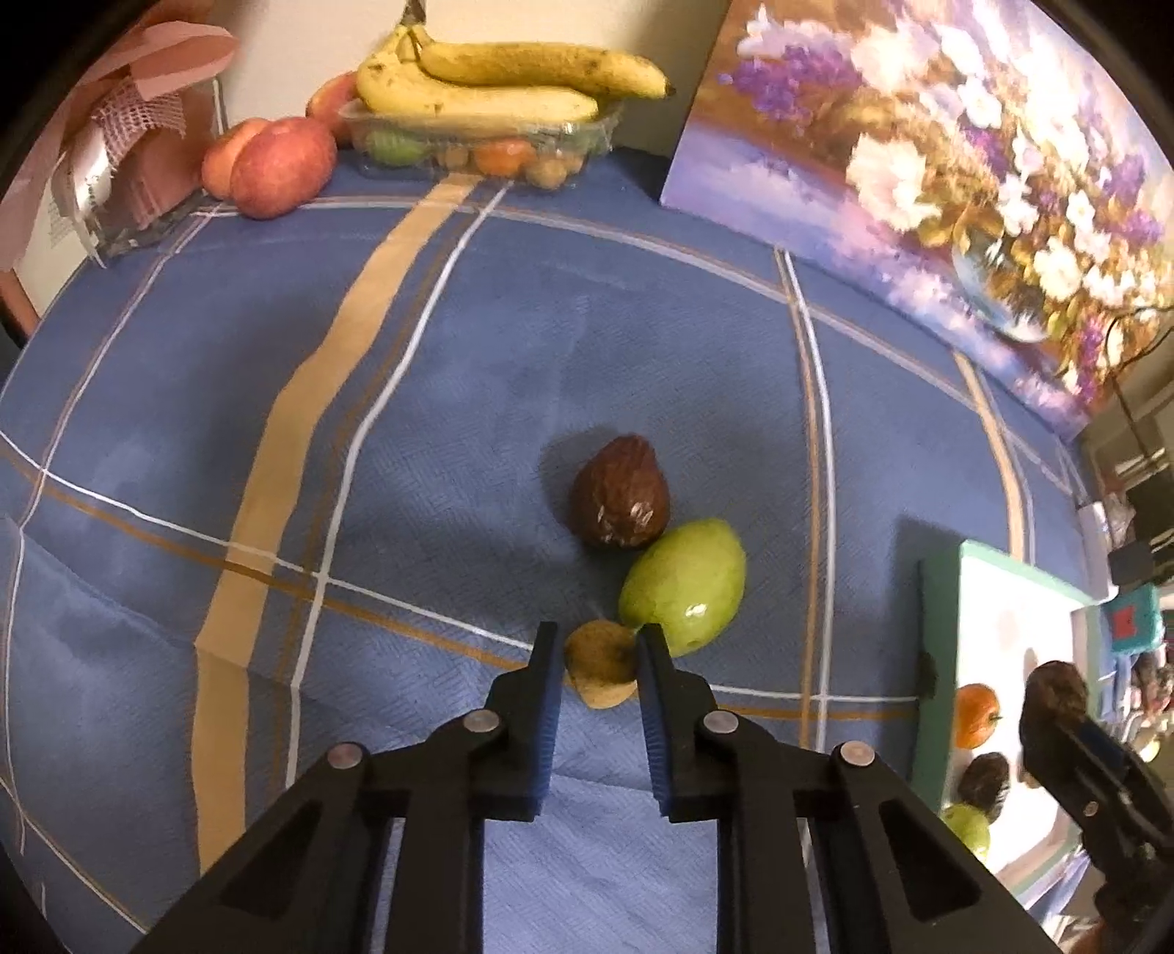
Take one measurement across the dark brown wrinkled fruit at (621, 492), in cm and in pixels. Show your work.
Physical size ≈ 3.4 cm
Opposite edges: (569, 492), (669, 492)
Apparent size = 669 − 569 = 100 px
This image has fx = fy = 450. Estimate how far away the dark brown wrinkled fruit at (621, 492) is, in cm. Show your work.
Distance = focal length × physical size ÷ apparent size = 450 × 3.4 ÷ 100 = 15.3 cm
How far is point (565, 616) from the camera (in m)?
0.148
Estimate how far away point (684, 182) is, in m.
0.235
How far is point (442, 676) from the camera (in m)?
0.133
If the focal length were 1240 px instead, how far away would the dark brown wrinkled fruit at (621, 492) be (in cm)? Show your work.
Distance = focal length × physical size ÷ apparent size = 1240 × 3.4 ÷ 100 = 42.2 cm
